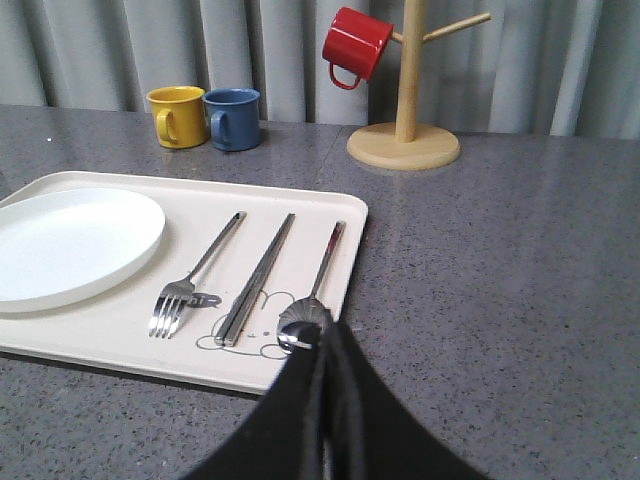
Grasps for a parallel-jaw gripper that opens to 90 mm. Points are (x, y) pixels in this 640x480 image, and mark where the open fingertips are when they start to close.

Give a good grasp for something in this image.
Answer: [[192, 262], [221, 266]]

